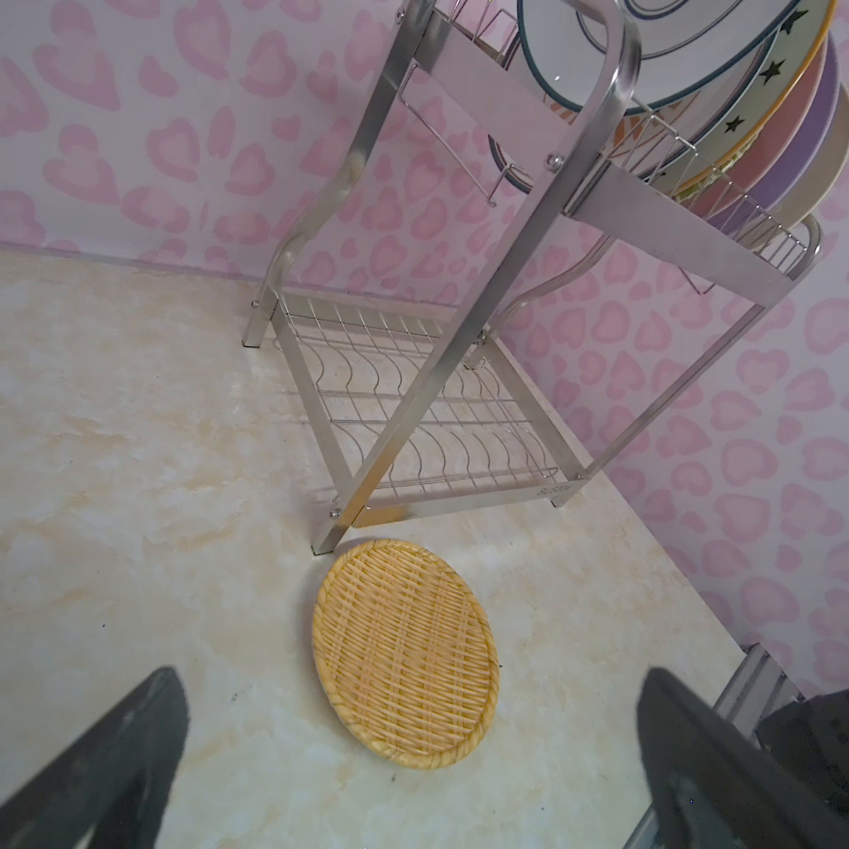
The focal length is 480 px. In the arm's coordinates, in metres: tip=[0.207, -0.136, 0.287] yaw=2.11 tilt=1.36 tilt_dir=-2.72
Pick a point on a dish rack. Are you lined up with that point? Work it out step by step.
Dish rack: pixel (678, 238)
Going straight down, the gripper lands: below the image
Gap right in the image ≈ 0.168 m
Gap up in the image ≈ 0.277 m
Image right, in the arm's axes = (cos(yaw), sin(yaw)) = (cos(2.11), sin(2.11)) = (-0.513, 0.858)
Image up, in the arm's axes = (-sin(yaw), cos(yaw)) = (-0.858, -0.513)
Move = gap right · image right + gap up · image up = 0.168 · (-0.513, 0.858) + 0.277 · (-0.858, -0.513) = (-0.324, 0.002) m
New position = tip + move = (0.207, -0.136) + (-0.324, 0.002) = (-0.117, -0.134) m
Distance to move = √((-0.324)² + 0.002²) = 0.324 m
Lined up (within 0.02 m)? 0.324 ≥ 0.02, so no
